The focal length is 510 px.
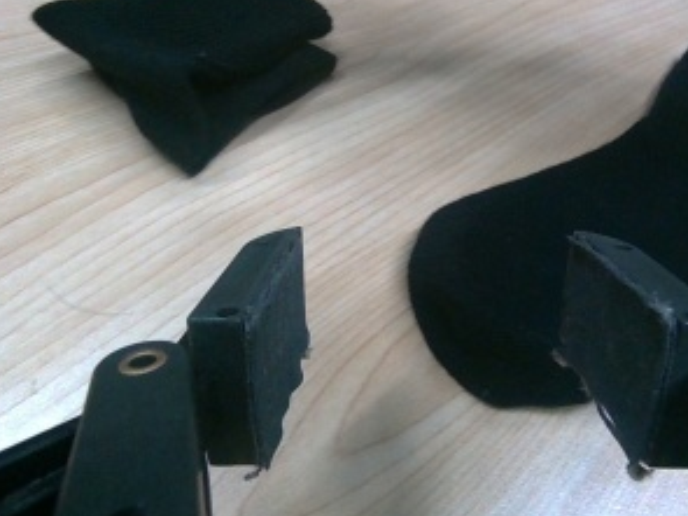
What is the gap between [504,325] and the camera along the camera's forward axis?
0.485 ft

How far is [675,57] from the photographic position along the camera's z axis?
0.273 metres

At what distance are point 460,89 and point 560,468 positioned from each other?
169mm

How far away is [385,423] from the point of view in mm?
130

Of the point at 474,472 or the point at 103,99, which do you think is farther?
the point at 103,99

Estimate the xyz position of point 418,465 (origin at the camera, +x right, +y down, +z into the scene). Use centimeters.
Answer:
(1.9, 5.1, 12.4)

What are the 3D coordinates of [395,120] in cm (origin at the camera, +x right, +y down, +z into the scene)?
(2.2, -5.8, 21.1)

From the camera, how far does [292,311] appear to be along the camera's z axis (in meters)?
0.095

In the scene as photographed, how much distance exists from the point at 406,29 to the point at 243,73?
4.38 inches

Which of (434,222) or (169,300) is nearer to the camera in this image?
(169,300)

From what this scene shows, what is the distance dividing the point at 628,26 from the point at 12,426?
1.159 ft

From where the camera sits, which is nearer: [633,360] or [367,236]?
[633,360]

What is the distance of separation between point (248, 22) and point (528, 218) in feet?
0.450

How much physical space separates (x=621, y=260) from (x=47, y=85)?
216 millimetres

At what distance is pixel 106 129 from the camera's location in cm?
19.3

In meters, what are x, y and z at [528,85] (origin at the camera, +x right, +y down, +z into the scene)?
(0.090, -0.084, 0.239)

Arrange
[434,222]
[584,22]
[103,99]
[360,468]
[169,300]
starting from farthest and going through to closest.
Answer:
[584,22] → [103,99] → [434,222] → [169,300] → [360,468]

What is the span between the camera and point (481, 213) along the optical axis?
17.8cm

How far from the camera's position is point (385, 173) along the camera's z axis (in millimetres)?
190

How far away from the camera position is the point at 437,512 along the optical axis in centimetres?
11.7

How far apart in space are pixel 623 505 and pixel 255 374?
104mm

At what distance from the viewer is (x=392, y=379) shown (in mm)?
138

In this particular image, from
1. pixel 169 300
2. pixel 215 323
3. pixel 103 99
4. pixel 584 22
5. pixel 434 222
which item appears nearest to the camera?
pixel 215 323
